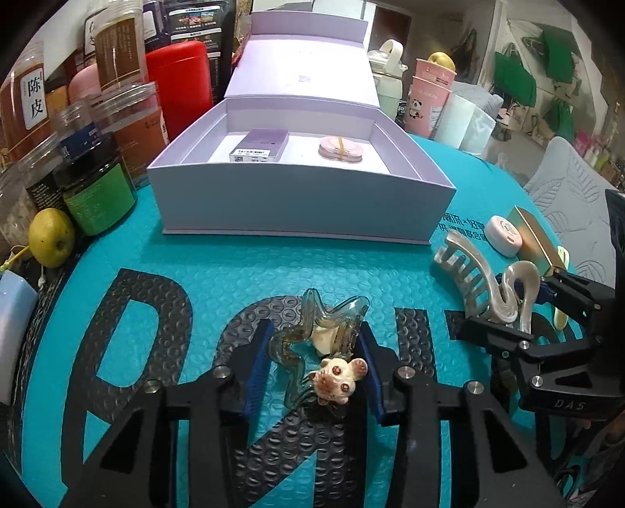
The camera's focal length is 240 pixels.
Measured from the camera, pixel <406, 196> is 152mm away.
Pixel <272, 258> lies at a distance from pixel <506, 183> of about 466mm.
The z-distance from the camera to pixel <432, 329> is 137mm.
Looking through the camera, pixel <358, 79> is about 288mm away.
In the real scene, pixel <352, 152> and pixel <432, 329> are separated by 214mm, point to point.
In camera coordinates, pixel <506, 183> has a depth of 332mm.
